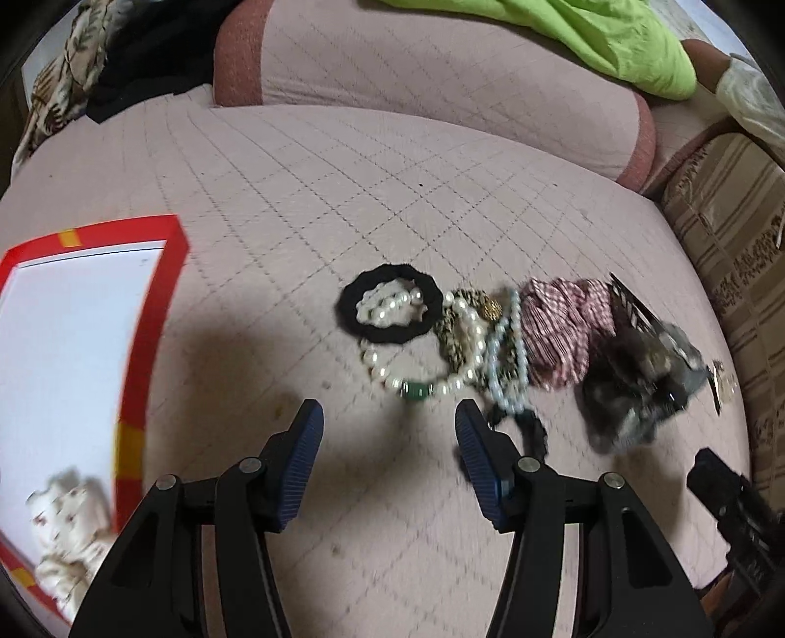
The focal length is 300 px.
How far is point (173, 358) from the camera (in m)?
0.135
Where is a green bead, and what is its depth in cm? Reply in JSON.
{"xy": [412, 390], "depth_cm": 15.2}
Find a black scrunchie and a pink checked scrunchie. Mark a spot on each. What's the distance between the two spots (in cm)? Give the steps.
Black scrunchie: at (369, 280), depth ≈ 17.6 cm
Pink checked scrunchie: at (565, 317), depth ≈ 16.6 cm
Difference across the image ≈ 12.3 cm
Depth difference = 17.6 − 16.6 = 1.0 cm
Straight-line distance = √(difference across the image² + depth difference²) = √(12.3² + 1.0²) = 12.3 cm
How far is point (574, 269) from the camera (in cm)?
22.9
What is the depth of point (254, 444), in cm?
12.7
